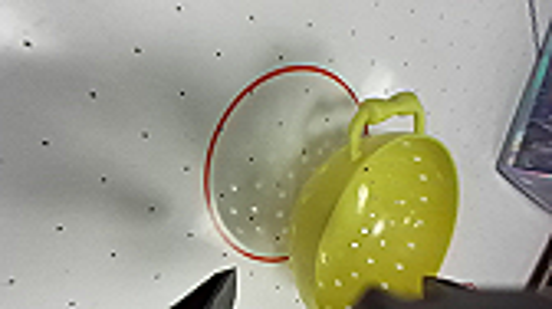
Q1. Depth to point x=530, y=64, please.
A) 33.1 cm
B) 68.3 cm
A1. A

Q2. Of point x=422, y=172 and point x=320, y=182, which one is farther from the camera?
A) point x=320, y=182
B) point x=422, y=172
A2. B

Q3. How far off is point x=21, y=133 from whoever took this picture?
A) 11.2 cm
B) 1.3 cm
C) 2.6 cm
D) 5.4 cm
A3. A

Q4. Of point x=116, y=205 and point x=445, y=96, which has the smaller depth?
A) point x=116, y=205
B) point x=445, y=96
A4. A

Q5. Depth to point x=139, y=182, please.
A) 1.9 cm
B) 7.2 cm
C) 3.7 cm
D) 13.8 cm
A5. D

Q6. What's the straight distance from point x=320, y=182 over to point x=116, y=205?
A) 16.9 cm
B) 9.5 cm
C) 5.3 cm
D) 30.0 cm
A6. B

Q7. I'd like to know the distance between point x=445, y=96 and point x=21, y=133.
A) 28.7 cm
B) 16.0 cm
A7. A

